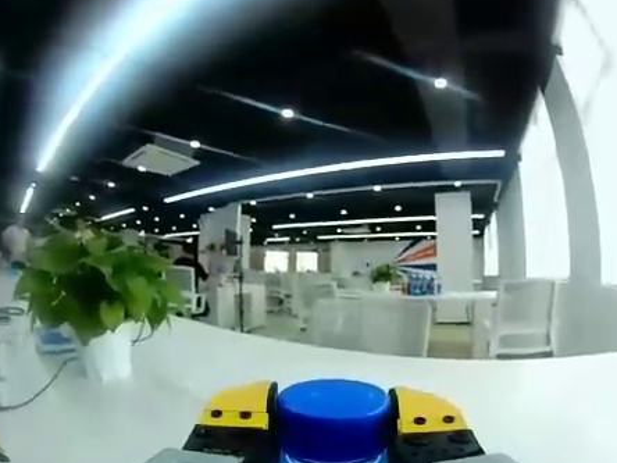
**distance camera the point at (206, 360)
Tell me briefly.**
I'd estimate 2.3 feet.

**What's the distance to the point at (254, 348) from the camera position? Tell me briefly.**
Approximately 2.9 feet.

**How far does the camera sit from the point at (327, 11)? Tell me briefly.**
6.0 feet from the camera.

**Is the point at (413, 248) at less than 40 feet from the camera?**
Yes

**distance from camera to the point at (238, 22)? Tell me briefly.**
About 6.2 feet.

